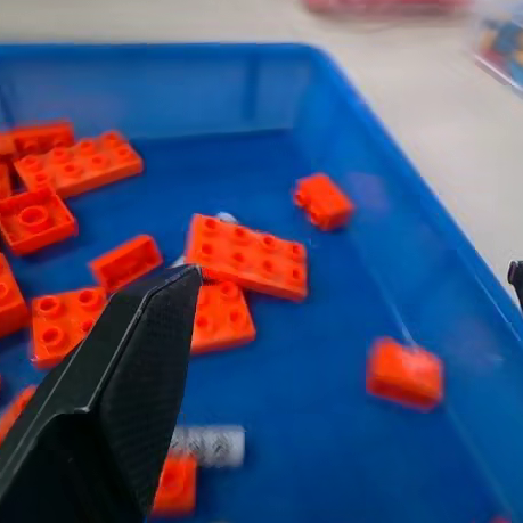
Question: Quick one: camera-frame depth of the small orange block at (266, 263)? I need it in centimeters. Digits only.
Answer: 22.2

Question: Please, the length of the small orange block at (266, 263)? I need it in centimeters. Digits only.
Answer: 6.0

